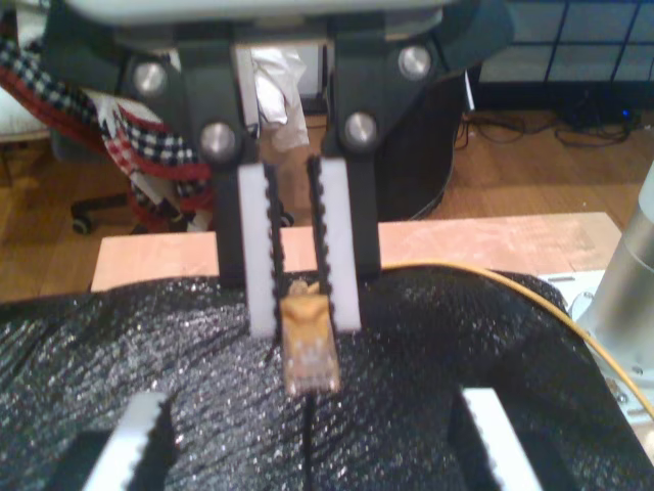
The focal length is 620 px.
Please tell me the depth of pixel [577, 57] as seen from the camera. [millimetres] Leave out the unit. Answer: 2742
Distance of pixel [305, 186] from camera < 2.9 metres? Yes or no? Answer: Yes
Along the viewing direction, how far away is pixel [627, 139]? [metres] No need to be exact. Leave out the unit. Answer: 2.68
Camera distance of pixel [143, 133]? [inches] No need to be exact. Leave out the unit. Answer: 41
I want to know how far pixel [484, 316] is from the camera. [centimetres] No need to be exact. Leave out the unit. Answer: 53
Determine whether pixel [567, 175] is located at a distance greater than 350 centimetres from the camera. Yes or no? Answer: No
